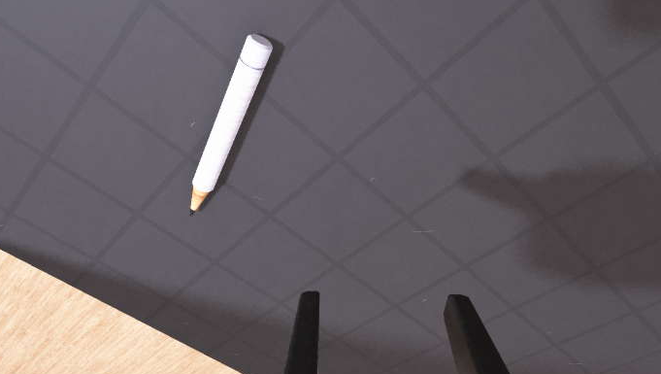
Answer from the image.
proximity winner the spot at pixel (530, 355) vs the pen at (230, 116):
the pen at (230, 116)
proximity winner the spot at pixel (16, 296) vs the spot at pixel (446, 101):
the spot at pixel (446, 101)
proximity winner the spot at pixel (294, 38) vs the spot at pixel (410, 139):
the spot at pixel (294, 38)
line length the spot at pixel (16, 296) to the pen at (230, 116):
178.1 cm
measured distance the spot at pixel (155, 117) to the spot at pixel (446, 101):
12.5 cm
measured depth of the spot at pixel (199, 93):
17.4 cm
